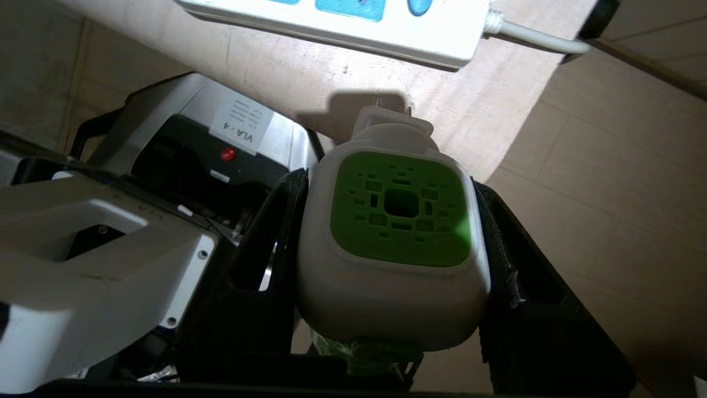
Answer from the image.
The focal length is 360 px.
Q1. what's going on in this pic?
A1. Black gripper jaws hold a white plug-in device with a green face, its prongs pointing toward a white power strip on a pale wooden surface.

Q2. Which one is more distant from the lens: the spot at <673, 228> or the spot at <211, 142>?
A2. The spot at <673, 228>.

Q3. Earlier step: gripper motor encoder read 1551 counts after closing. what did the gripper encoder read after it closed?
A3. 1551 counts

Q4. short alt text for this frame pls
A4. Gripper holding white and green plug-in device

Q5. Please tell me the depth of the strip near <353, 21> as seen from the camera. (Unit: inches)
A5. About 7.7 inches.

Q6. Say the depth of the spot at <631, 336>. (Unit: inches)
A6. About 43.3 inches.

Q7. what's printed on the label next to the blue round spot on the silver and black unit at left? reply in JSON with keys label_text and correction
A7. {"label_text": "VLA-4", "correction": "the round spot is red, not blue"}

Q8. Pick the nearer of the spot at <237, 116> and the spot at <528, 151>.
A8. The spot at <237, 116>.

